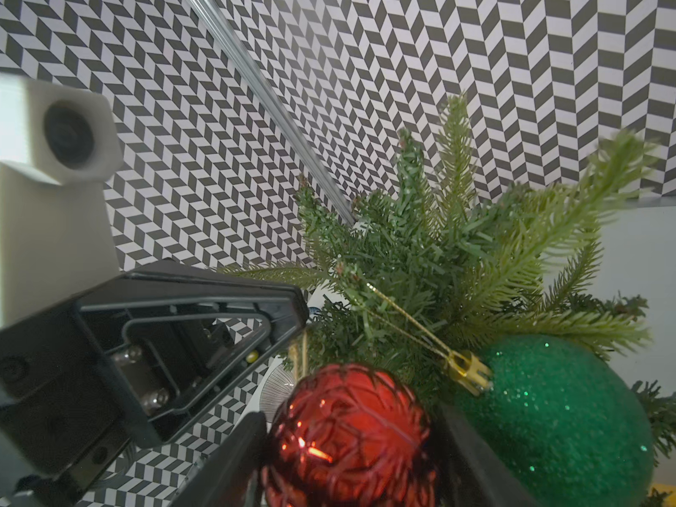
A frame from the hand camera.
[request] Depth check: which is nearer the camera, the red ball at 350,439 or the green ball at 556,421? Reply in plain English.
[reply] The closer one is the red ball.
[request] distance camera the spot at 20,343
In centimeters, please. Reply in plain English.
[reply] Maybe 8.4 cm.
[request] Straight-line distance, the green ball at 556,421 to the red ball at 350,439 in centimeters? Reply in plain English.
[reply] Around 7.3 cm.
